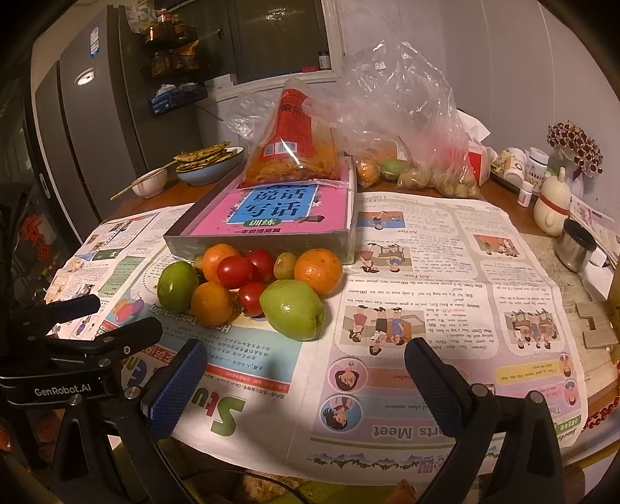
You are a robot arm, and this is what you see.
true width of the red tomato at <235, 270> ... 31 mm
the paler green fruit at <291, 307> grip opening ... 50 mm
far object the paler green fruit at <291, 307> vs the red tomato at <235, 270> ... The red tomato
